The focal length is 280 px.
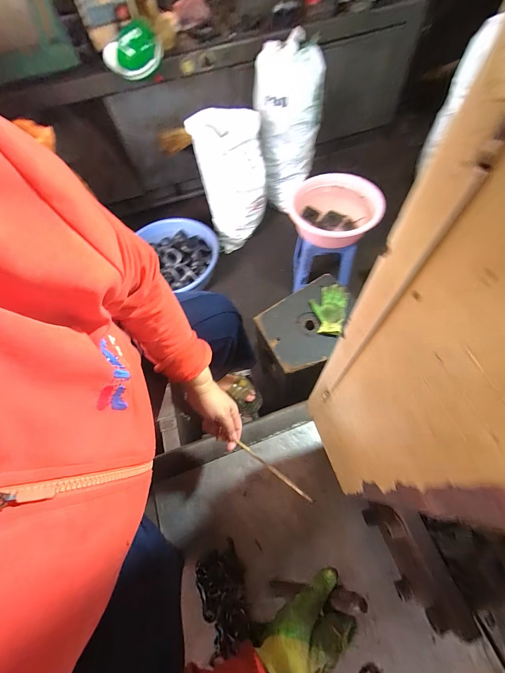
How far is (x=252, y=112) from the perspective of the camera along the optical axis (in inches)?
66.86

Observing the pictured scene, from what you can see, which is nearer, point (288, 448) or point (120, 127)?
point (288, 448)

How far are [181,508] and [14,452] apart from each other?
477mm

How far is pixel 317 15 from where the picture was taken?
192.9 centimetres

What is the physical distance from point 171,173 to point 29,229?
2271 millimetres

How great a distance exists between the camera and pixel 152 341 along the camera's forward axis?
405 mm

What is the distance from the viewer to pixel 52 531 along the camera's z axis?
0.156 m

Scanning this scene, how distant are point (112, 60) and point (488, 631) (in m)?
2.488

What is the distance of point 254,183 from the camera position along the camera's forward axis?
1.853 m

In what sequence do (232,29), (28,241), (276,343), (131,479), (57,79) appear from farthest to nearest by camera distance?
(232,29), (57,79), (276,343), (131,479), (28,241)

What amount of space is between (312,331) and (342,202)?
862 millimetres

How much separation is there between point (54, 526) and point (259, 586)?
1.517 ft

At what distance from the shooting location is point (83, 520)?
0.174m

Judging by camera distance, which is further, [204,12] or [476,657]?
[204,12]

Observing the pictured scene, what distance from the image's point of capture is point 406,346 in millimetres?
161

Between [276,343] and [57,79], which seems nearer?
[276,343]

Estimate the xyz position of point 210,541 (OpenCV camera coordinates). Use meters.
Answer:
(-0.078, 0.379, 0.516)

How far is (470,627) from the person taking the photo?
31.3 centimetres

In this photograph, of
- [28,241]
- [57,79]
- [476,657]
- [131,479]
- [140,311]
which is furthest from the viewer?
[57,79]

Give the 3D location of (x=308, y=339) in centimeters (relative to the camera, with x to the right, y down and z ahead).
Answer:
(20.4, 1.3, 102.1)

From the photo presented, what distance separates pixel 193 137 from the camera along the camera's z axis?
164.7 centimetres

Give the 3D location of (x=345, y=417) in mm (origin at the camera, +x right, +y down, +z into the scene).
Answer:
(101, 88, 303)

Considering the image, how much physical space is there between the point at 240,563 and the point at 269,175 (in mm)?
2226
